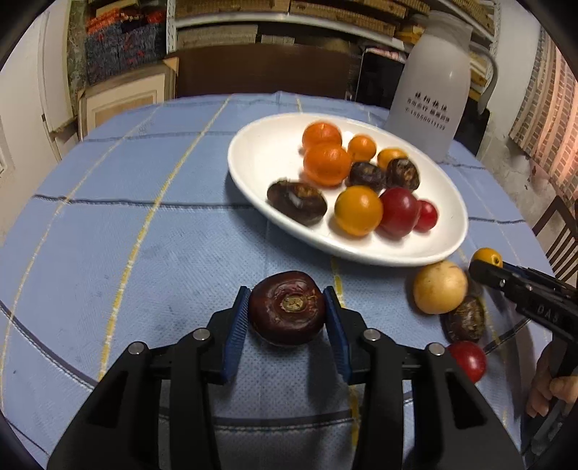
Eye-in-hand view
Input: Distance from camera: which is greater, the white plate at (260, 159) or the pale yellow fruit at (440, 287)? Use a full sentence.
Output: Of the two, the white plate at (260, 159) and the pale yellow fruit at (440, 287), the farther is the white plate.
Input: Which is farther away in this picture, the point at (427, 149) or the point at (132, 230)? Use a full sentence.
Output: Looking at the point at (427, 149) and the point at (132, 230), the one further back is the point at (427, 149).
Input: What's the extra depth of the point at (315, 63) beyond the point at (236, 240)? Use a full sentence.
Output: The range offset of the point at (315, 63) beyond the point at (236, 240) is 0.635 metres.
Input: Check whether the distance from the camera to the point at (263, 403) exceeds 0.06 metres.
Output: Yes
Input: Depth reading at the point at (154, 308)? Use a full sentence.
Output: The point at (154, 308) appears at a camera distance of 0.124 metres.
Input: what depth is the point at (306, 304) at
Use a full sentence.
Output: The point at (306, 304) appears at a camera distance of 0.109 metres.
